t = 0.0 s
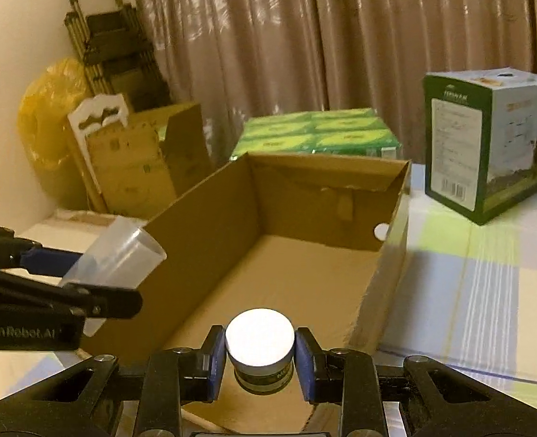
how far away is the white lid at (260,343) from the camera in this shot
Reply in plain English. The white lid at (260,343) has a depth from the camera of 121 millimeters.
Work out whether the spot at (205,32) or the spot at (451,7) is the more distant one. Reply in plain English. Of the spot at (205,32) and the spot at (451,7), the one farther from the camera is the spot at (205,32).
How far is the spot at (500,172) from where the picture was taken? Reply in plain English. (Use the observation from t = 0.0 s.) The distance between the lens and the spot at (500,172) is 433 millimeters.
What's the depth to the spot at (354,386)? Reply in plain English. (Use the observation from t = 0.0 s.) Looking through the camera, the spot at (354,386) is about 75 millimeters away.
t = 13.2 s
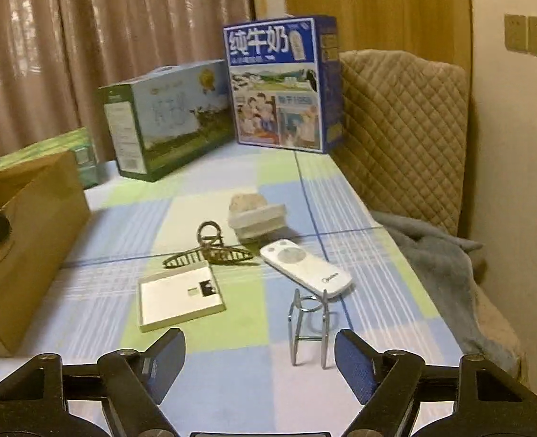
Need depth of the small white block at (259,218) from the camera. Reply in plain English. The range from the camera to the small white block at (259,218) is 408 millimeters.
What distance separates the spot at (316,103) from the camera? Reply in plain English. The spot at (316,103) appears at a camera distance of 664 millimeters.
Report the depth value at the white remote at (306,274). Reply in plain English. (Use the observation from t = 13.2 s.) Seen from the camera, the white remote at (306,274) lies at a depth of 365 millimeters.
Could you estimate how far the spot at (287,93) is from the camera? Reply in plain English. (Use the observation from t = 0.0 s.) The estimated depth of the spot at (287,93) from the camera is 1591 millimeters.
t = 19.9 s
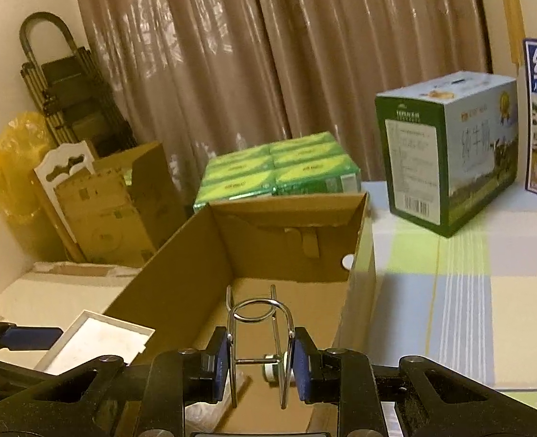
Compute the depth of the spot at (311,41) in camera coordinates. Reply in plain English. Relative to the camera, the spot at (311,41) sits at a depth of 1302 millimeters.
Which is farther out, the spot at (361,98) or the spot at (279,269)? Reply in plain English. Of the spot at (361,98) and the spot at (279,269), the more remote from the camera is the spot at (361,98).
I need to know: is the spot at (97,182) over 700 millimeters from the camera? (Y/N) Y.
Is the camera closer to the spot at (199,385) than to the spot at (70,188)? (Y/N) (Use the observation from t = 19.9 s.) Y.
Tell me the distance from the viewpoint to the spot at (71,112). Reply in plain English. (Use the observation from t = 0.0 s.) The distance from the camera to the spot at (71,112) is 1258 millimeters.
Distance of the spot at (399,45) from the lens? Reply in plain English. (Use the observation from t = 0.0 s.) The depth of the spot at (399,45) is 1276 millimeters.
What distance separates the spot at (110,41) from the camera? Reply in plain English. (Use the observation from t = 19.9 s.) The depth of the spot at (110,41) is 1636 millimeters.
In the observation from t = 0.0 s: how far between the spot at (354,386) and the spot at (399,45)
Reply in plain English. The distance of the spot at (354,386) from the spot at (399,45) is about 1511 millimeters.
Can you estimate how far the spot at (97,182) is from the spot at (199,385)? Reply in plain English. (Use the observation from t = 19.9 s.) The straight-line distance between the spot at (199,385) and the spot at (97,182) is 1206 millimeters.
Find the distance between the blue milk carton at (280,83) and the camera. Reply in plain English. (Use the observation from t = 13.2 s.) The depth at the blue milk carton at (280,83) is 686 millimeters.
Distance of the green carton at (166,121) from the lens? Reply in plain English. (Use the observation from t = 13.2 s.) In camera coordinates, the green carton at (166,121) has a depth of 674 millimeters.
